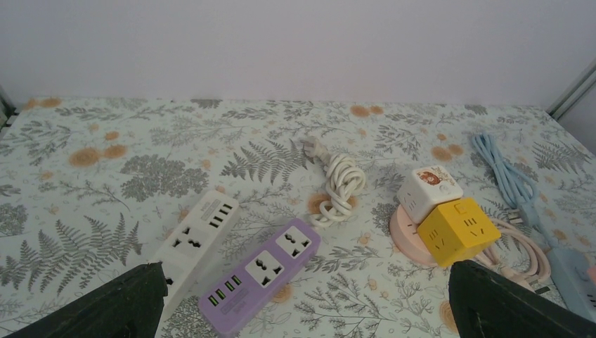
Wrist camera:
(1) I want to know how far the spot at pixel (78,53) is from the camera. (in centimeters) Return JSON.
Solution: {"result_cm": 48.4}
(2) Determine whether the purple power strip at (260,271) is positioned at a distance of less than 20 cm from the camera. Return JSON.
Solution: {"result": false}
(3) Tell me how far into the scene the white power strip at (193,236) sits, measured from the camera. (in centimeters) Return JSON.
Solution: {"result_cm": 36.3}
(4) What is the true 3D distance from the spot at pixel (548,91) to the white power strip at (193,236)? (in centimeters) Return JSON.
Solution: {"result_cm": 85.7}
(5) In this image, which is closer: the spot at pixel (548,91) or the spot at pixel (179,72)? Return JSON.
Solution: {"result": "spot at pixel (179,72)"}
